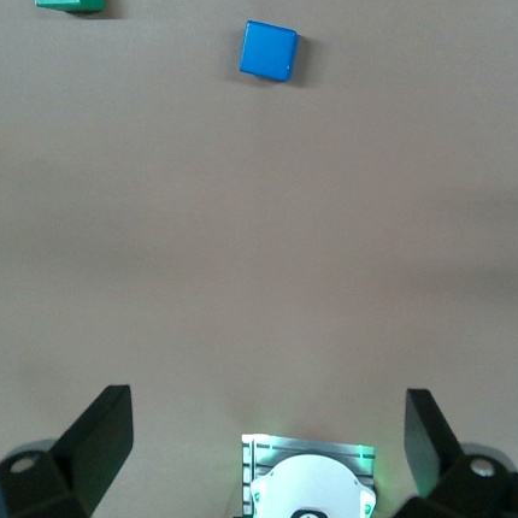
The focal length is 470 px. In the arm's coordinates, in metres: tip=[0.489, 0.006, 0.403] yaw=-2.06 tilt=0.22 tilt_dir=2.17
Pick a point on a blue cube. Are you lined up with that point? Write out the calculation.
Blue cube: pixel (270, 45)
Where the gripper would land: (325, 176)
Offset right in the image ≈ -0.053 m
Offset up in the image ≈ 0.143 m
Image right, in the arm's axes = (cos(yaw), sin(yaw)) = (cos(-2.06), sin(-2.06)) = (-0.470, -0.883)
Image up, in the arm's axes = (-sin(yaw), cos(yaw)) = (0.883, -0.470)
Move = offset right × image right + offset up × image up = -0.053 × (-0.470, -0.883) + 0.143 × (0.883, -0.470) = (0.151, -0.020) m
Target = tip + move = (0.489, 0.006) + (0.151, -0.020) = (0.640, -0.014) m
Distance to move = √(0.151² + (-0.020)²) = 0.152 m
Lined up (within 0.02 m)? 0.152 ≥ 0.02, so no
